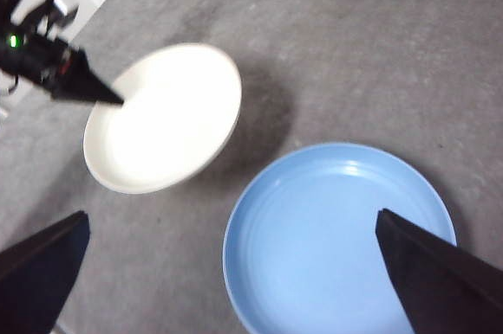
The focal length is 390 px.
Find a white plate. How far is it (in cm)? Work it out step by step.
Position in the image: (145, 144)
Edge pixels: (100, 182), (227, 55)
Apparent span = √((227 - 100)² + (182 - 55)²) = 180 px
Real span ≈ 19.4 cm
Distance from the camera = focal length · real span / apparent span = 390 · 19.4 / 180 = 42.0 cm
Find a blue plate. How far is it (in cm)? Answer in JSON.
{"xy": [305, 272], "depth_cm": 35.5}
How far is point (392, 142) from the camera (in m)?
0.389
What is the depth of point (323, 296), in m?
0.339
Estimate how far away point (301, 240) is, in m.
0.371
